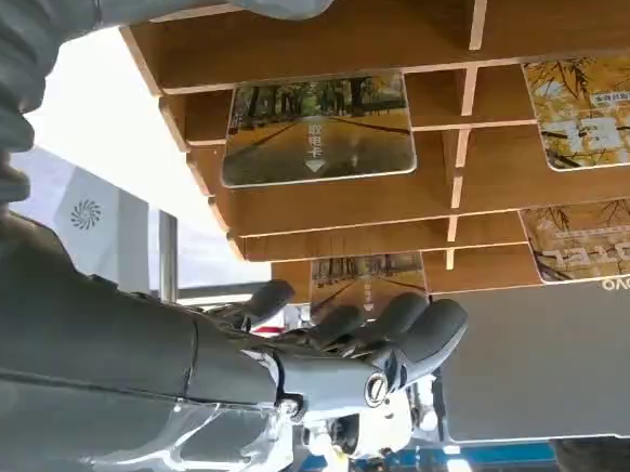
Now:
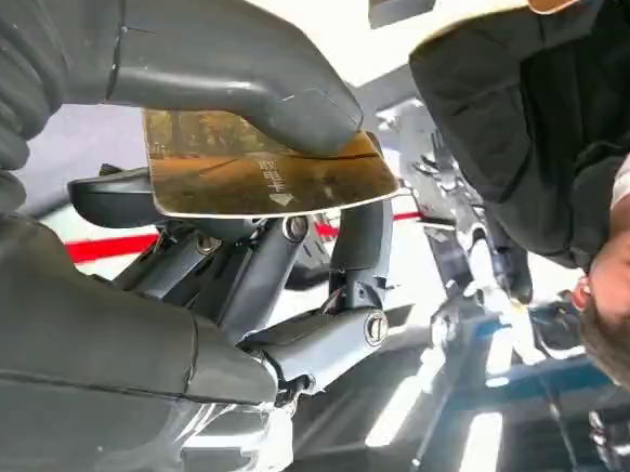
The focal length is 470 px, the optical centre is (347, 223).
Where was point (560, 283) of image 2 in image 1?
[384, 440]
